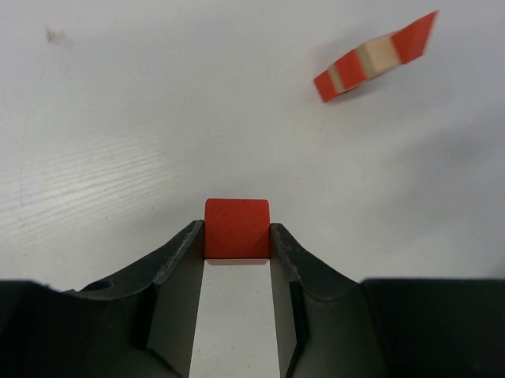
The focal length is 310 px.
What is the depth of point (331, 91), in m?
0.33
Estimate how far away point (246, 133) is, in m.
0.32
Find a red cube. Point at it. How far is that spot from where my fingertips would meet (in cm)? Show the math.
Where the fingertips would meet: pixel (238, 229), depth ≈ 14.9 cm
Red cube: pixel (237, 228), depth ≈ 13.6 cm
Ahead = object depth - fingertip depth = 13.6 - 14.9 = -1.3 cm
Right of the fingertips ≈ 0.0 cm
Down from the fingertips ≈ -0.2 cm
Total distance = √(ahead² + right² + down²) = √((-1.3)² + 0.0² + (-0.2)²) = 1.3 cm
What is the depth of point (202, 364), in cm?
29.9
